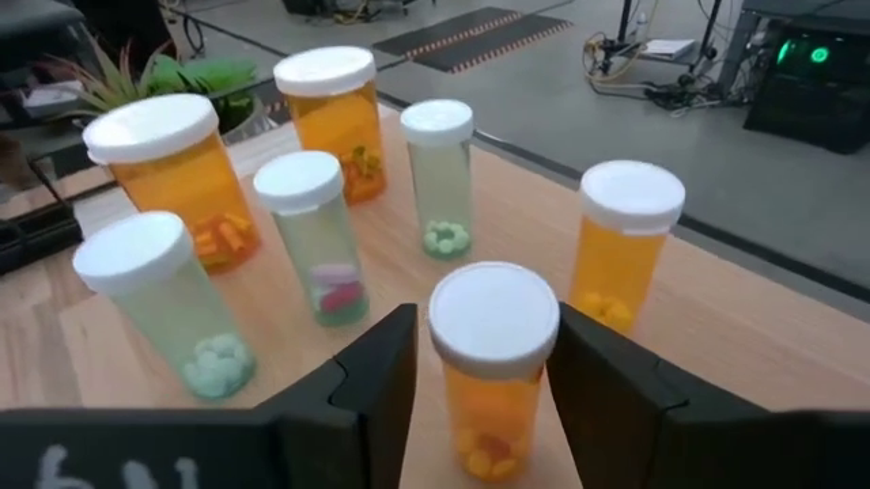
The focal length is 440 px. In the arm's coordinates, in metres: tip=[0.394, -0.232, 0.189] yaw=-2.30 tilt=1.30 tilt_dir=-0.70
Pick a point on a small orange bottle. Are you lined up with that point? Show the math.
Small orange bottle: at (494, 304)
Going straight down, the gripper lands at: (484, 321)
Offset right in the picture ≈ 0.001 m
Offset up in the picture ≈ -0.012 m (measured in the arm's xy plane; from this camera angle, the point appears above the landing spot)
Picture right, in the arm's axes = (cos(yaw), sin(yaw)) = (cos(-2.30), sin(-2.30)) = (-0.666, -0.746)
Picture up, in the arm's axes = (-sin(yaw), cos(yaw)) = (0.746, -0.666)
Move = offset right × picture right + offset up × picture up = 0.001 × (-0.666, -0.746) + (-0.012) × (0.746, -0.666) = (-0.010, 0.007) m
New position = tip + move = (0.394, -0.232) + (-0.010, 0.007) = (0.384, -0.225) m
Length of the move = √((-0.010)² + 0.007²) = 0.012 m
Lined up (within 0.02 m)? 0.012 < 0.02, so yes
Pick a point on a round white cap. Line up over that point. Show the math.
Round white cap: at (632, 192)
Going straight down, the gripper lands at: (484, 321)
Offset right in the picture ≈ 0.043 m
Offset up in the picture ≈ 0.026 m
Picture right, in the arm's axes = (cos(yaw), sin(yaw)) = (cos(-2.30), sin(-2.30)) = (-0.666, -0.746)
Picture up, in the arm's axes = (-sin(yaw), cos(yaw)) = (0.746, -0.666)
Move = offset right × picture right + offset up × picture up = 0.043 × (-0.666, -0.746) + 0.026 × (0.746, -0.666) = (-0.009, -0.049) m
New position = tip + move = (0.394, -0.232) + (-0.009, -0.049) = (0.385, -0.281) m
Length of the move = √((-0.009)² + (-0.049)²) = 0.050 m
Lined up before the move (within 0.02 m)? 0.050 ≥ 0.02, so no
